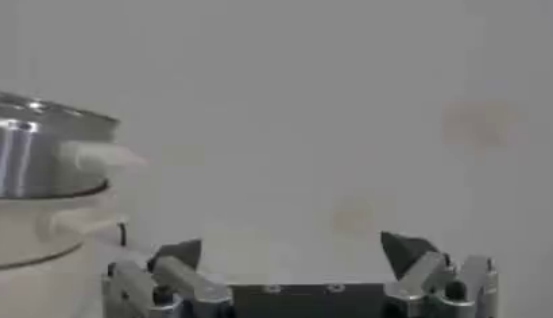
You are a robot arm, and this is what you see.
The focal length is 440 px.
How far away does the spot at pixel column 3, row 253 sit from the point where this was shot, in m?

roughly 0.355 m

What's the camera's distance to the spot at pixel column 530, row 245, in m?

roughly 0.619 m

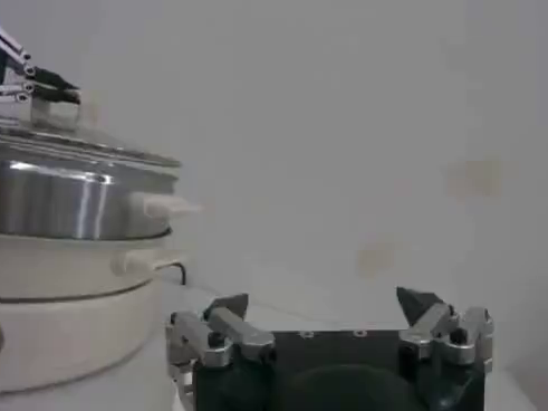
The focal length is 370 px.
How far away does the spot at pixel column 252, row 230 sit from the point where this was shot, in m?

roughly 0.716 m

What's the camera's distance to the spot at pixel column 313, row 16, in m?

roughly 0.675 m

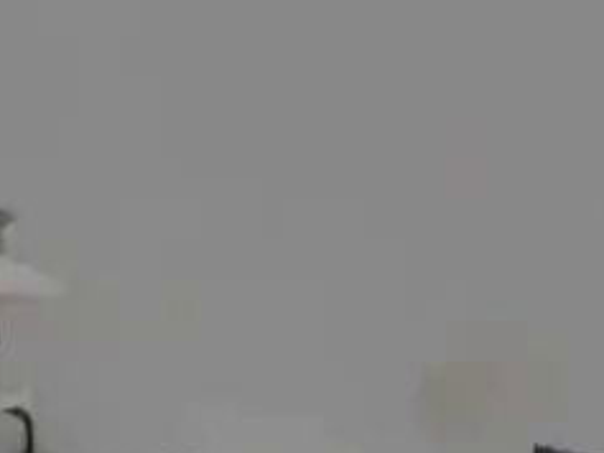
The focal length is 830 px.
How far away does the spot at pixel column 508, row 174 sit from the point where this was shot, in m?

roughly 0.652 m

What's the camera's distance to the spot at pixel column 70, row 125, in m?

roughly 0.742 m

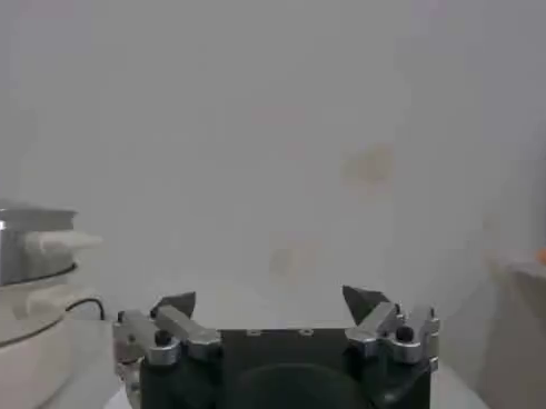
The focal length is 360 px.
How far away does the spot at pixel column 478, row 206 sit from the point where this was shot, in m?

roughly 0.655 m

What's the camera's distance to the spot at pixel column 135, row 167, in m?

roughly 0.702 m

